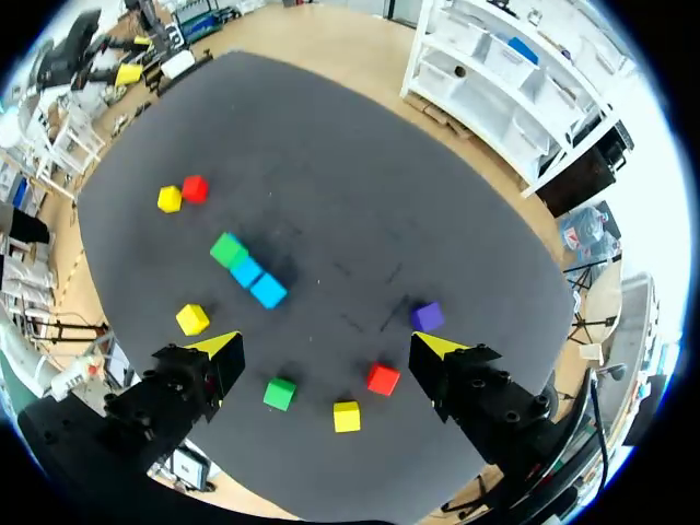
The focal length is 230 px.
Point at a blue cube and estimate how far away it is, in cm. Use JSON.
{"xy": [266, 290], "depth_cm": 26.3}
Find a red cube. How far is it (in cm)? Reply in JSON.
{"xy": [383, 380], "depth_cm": 23.9}
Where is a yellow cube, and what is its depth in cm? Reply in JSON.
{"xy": [193, 319], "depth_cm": 25.0}
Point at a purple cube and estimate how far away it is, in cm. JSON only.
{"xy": [427, 319], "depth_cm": 25.5}
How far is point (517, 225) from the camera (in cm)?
32.4
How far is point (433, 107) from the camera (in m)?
1.229
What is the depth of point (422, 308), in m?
0.259
